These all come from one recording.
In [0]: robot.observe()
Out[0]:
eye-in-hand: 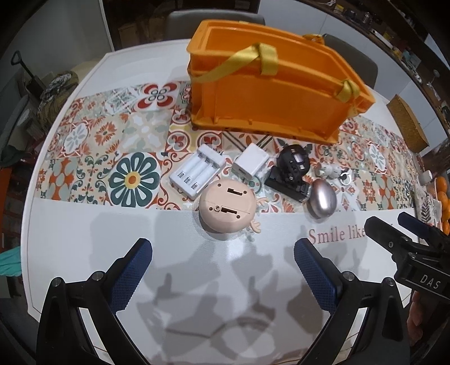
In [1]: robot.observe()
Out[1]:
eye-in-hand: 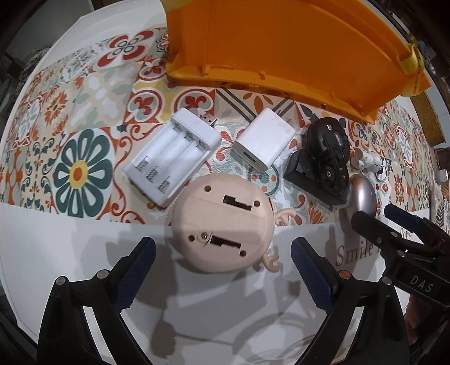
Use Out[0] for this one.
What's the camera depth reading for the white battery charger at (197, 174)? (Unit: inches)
9.7
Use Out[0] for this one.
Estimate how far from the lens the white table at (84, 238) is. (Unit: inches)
8.0
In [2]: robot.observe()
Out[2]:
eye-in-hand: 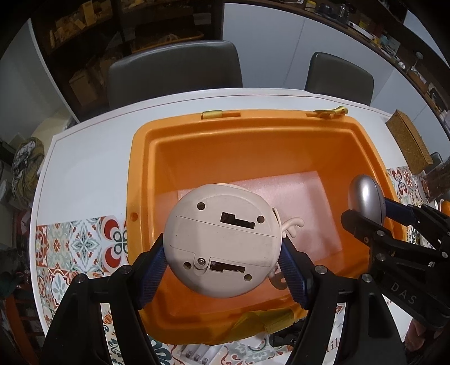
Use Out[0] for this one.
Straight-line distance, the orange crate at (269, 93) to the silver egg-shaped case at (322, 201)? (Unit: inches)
6.9
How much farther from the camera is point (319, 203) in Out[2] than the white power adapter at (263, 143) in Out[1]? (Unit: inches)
5.4
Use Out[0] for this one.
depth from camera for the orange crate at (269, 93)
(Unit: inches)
8.1
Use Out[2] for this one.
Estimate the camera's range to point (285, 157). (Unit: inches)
9.0
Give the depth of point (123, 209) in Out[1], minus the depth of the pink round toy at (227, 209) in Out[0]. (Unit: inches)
-2.8
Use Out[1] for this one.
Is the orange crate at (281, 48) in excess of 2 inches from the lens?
Yes.
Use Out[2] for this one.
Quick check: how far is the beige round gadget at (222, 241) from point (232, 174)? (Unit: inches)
6.6
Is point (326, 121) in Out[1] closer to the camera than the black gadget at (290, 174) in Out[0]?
Yes.
